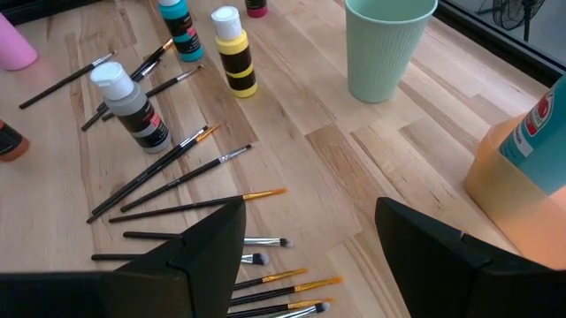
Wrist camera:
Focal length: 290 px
Operator: Moving from the blue-labelled bottle at pixel (x=195, y=53) to the cup, does the horizontal pixel coordinate increase?
Robot: Yes.
Operator: In photo terms, if a rope tied to the cup is pulled leftwards, does the cup move toward the centre or away from the centre?
Robot: Toward the centre.
Operator: If someone wants the gripper to touch the blue-labelled bottle at pixel (x=195, y=53), which way, left or right, should they move it in the camera's view?
Robot: Left.
